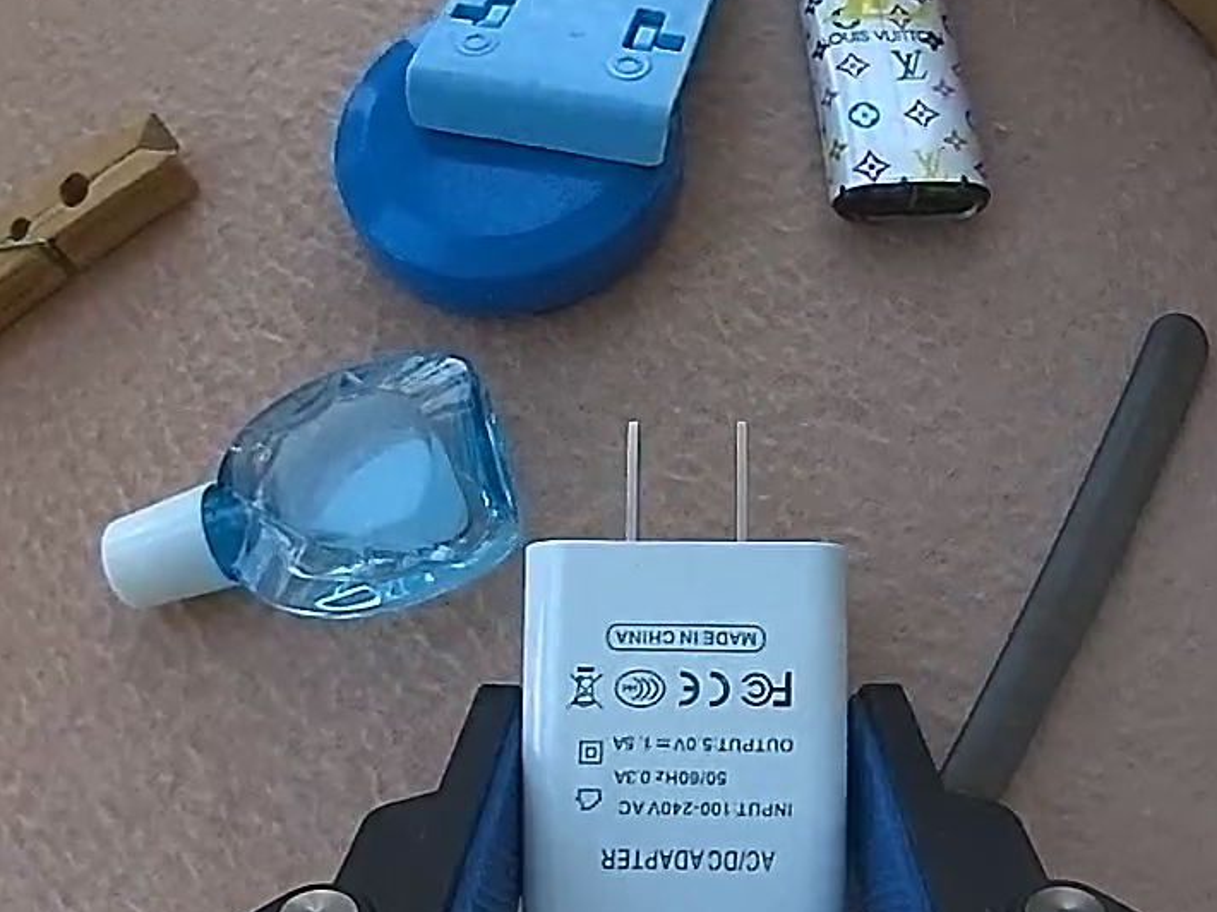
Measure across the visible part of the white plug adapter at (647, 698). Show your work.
Physical span ≈ 3.2 cm
Edges: (523, 698), (845, 700)
Apparent span = √((845 − 523)² + (700 − 698)²) = 322 px
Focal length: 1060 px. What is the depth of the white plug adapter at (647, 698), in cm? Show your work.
Distance = focal length × physical span / apparent span = 1060 × 3.2 / 322 = 10.5 cm
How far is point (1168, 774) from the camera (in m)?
0.12
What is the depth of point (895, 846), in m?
0.09
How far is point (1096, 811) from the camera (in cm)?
12.1
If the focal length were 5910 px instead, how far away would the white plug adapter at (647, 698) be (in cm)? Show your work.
Distance = focal length × physical span / apparent span = 5910 × 3.2 / 322 = 58.7 cm
